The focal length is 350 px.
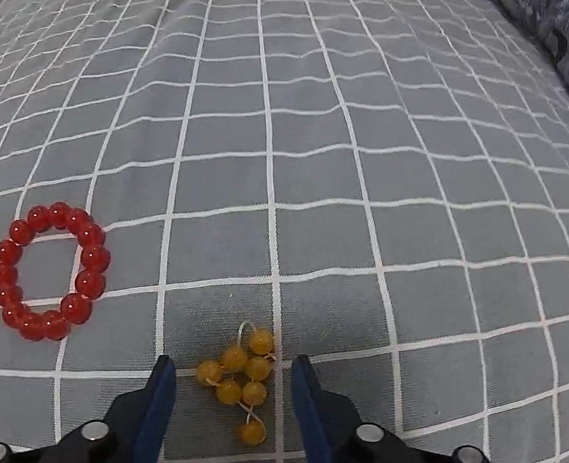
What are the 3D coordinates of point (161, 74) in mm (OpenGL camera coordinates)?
(-85, 118, -225)

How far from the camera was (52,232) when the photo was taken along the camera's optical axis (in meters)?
0.15

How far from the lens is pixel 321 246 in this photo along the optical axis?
0.16 metres

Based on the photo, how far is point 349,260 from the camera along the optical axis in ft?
0.52

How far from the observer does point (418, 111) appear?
21.9 cm

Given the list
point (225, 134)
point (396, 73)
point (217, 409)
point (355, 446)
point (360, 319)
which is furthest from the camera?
point (396, 73)

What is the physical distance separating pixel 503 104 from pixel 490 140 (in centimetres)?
7.1

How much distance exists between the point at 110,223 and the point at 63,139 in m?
0.09

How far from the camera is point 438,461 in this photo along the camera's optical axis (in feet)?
0.22

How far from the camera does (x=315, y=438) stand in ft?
0.25

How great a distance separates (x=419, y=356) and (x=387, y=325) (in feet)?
0.07

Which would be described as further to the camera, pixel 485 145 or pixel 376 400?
pixel 485 145

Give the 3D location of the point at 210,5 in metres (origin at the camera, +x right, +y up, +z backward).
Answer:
(-0.064, 0.229, -0.289)

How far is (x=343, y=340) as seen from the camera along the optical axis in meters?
0.14

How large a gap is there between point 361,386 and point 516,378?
0.278ft

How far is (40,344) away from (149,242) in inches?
2.86

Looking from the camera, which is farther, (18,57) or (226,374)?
(18,57)

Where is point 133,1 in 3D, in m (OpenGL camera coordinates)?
(-0.153, 0.264, -0.298)

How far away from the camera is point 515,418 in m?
0.12

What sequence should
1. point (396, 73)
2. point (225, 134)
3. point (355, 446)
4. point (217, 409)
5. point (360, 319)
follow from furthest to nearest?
point (396, 73)
point (225, 134)
point (360, 319)
point (217, 409)
point (355, 446)

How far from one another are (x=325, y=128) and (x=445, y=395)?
15.6cm

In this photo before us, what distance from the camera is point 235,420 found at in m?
0.12
